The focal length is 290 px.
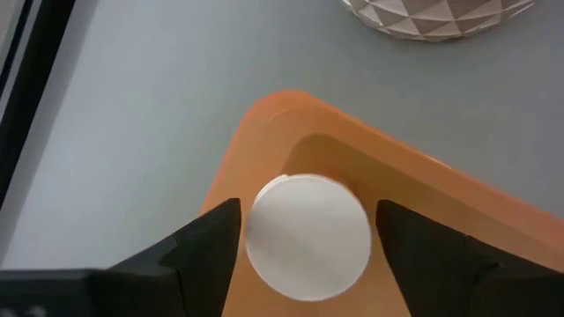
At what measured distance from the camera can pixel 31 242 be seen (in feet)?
0.68

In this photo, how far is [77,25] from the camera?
19.1 centimetres

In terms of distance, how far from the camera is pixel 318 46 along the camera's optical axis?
15.9 centimetres

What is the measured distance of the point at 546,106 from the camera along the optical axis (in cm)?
13.8

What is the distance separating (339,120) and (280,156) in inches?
1.53

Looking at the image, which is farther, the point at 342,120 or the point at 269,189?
the point at 342,120

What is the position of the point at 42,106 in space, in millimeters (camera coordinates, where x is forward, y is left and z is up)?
(200, 171, 39)

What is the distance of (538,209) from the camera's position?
140 millimetres

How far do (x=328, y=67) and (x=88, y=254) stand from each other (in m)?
0.20

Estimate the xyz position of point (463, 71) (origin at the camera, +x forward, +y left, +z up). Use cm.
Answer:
(14.5, -9.1, 4.6)

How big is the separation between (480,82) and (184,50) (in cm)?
16.7

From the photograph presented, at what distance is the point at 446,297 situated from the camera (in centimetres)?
6.8

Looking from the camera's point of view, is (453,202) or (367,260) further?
(453,202)

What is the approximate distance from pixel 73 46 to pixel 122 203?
0.11m

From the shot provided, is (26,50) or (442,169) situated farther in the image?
(26,50)

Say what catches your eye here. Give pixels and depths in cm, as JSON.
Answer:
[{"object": "white cap", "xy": [263, 238], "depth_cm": 10.0}, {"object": "white-capped medicine bottle", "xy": [307, 233], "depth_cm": 9.7}]

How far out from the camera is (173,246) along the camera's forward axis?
0.07 metres

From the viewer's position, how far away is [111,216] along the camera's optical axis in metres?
0.19
